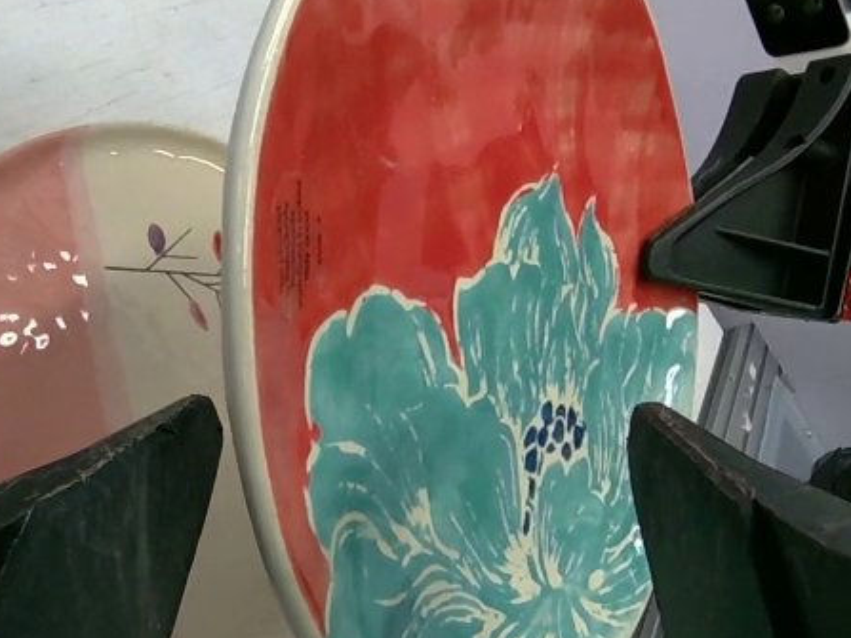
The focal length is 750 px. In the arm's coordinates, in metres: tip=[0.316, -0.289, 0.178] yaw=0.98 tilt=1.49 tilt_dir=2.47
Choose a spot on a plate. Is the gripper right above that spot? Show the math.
Plate: at (56, 305)
Spot straight below the gripper: (406, 423)
Error right in the picture ≈ -0.042 m
Error up in the picture ≈ 0.075 m
Picture right, in the arm's axes = (cos(yaw), sin(yaw)) = (cos(0.98), sin(0.98)) = (0.557, 0.830)
Picture up, in the arm's axes = (-sin(yaw), cos(yaw)) = (-0.830, 0.557)
Move = error right · picture right + error up · picture up = -0.042 · (0.557, 0.830) + 0.075 · (-0.830, 0.557) = (-0.086, 0.007) m
New position = tip + move = (0.316, -0.289) + (-0.086, 0.007) = (0.230, -0.282) m
Distance to move = √((-0.086)² + 0.007²) = 0.086 m
Lined up (within 0.02 m)? 0.086 ≥ 0.02, so no
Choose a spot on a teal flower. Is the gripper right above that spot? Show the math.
Teal flower: at (471, 505)
Spot straight below the gripper: (406, 423)
Error right in the picture ≈ 0.030 m
Error up in the picture ≈ -0.007 m
Picture right, in the arm's axes = (cos(yaw), sin(yaw)) = (cos(0.98), sin(0.98)) = (0.557, 0.830)
Picture up, in the arm's axes = (-sin(yaw), cos(yaw)) = (-0.830, 0.557)
Move = error right · picture right + error up · picture up = 0.030 · (0.557, 0.830) + (-0.007) · (-0.830, 0.557) = (0.023, 0.021) m
New position = tip + move = (0.316, -0.289) + (0.023, 0.021) = (0.339, -0.268) m
Distance to move = √(0.023² + 0.021²) = 0.031 m
Lined up (within 0.02 m)? 0.031 ≥ 0.02, so no
